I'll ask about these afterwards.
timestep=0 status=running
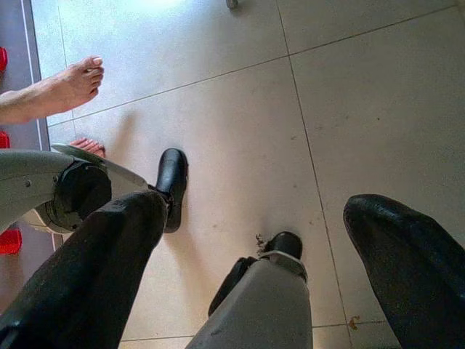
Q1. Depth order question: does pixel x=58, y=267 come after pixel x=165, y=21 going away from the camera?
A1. nope

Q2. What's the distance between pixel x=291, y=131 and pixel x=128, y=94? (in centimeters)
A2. 41.6 cm

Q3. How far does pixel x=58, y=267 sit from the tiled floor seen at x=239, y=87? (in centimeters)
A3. 63.0 cm

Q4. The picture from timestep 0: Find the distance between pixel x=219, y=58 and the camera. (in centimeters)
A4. 66.8 cm

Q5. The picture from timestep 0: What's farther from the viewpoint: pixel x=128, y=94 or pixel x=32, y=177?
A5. pixel x=128, y=94

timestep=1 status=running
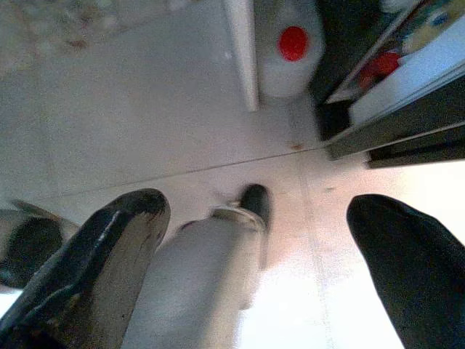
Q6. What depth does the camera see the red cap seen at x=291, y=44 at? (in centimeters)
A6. 40.1 cm

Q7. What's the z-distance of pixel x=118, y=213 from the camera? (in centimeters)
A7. 7.3 cm

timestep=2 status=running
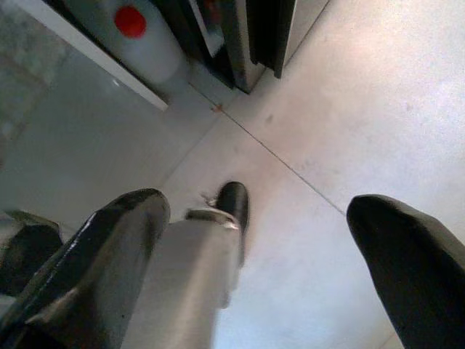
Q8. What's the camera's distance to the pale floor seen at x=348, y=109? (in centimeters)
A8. 59.1 cm

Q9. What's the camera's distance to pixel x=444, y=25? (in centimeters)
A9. 57.0 cm

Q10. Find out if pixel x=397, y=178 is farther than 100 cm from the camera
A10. nope

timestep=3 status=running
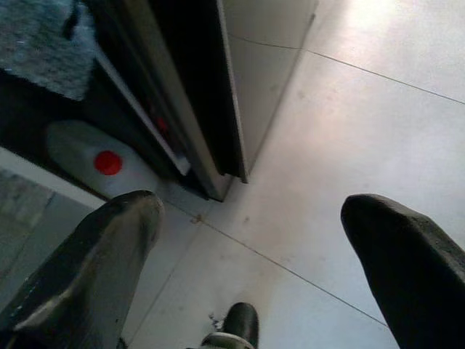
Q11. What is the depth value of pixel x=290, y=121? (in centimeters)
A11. 73.4 cm

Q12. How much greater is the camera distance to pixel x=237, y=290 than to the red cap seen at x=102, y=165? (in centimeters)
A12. 12.1 cm

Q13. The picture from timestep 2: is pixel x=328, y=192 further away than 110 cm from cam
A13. nope

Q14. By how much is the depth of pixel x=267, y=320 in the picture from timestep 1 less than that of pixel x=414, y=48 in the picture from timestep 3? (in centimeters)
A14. 14.5 cm

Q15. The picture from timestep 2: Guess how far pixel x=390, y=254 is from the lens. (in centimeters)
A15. 7.8 cm

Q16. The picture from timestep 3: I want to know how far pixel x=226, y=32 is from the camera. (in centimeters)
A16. 23.7 cm

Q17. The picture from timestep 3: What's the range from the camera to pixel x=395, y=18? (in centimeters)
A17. 80.3 cm

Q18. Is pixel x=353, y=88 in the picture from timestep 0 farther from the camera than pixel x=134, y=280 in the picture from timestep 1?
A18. yep

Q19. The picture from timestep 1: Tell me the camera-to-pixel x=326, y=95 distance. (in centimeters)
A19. 52.3 cm

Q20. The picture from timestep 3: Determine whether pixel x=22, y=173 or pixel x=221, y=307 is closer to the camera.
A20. pixel x=22, y=173

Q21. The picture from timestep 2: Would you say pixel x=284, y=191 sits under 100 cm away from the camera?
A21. yep

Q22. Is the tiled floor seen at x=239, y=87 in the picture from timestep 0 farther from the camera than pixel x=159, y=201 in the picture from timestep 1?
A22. yep

